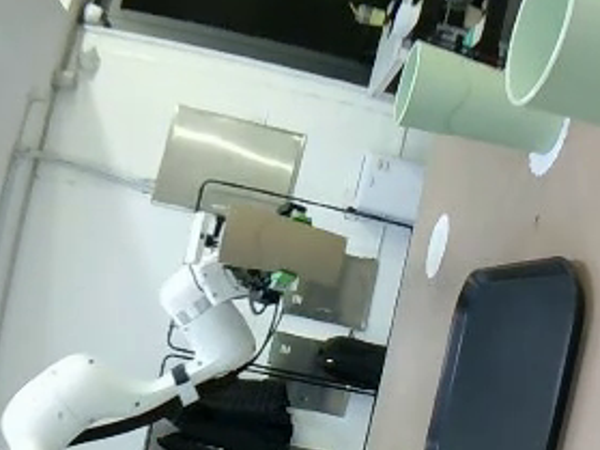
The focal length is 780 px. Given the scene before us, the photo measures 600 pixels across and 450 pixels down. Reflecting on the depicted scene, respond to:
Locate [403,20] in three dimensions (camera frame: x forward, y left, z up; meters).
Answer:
(3.280, -0.430, 0.892)

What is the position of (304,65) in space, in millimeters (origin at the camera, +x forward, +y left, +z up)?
(4726, -17, 980)

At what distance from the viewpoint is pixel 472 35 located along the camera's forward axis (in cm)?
320.7

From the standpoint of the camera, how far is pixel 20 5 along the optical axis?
367.6cm

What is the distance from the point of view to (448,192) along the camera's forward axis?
1.149m

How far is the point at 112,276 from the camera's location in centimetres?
448.7

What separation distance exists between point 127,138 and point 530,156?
3.985 m

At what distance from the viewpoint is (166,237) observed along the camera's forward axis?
453.0cm

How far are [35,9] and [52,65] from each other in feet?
1.891

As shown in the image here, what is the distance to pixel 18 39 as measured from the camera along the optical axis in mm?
3782

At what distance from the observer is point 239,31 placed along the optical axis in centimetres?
471.1

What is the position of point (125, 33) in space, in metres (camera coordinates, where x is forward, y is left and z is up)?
(4.593, 1.060, 1.182)

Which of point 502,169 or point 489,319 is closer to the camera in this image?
point 489,319

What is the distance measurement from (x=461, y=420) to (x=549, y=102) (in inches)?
21.18

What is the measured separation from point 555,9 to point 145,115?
4.355m

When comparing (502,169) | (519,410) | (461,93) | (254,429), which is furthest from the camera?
(254,429)

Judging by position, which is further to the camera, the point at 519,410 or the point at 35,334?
the point at 35,334

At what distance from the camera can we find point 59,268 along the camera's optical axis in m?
4.475

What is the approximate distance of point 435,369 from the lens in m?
0.986

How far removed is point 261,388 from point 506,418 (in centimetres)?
370.7

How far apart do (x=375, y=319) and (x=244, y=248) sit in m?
3.645

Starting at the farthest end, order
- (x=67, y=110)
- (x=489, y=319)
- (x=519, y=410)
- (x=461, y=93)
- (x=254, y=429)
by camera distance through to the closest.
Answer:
(x=67, y=110)
(x=254, y=429)
(x=489, y=319)
(x=461, y=93)
(x=519, y=410)
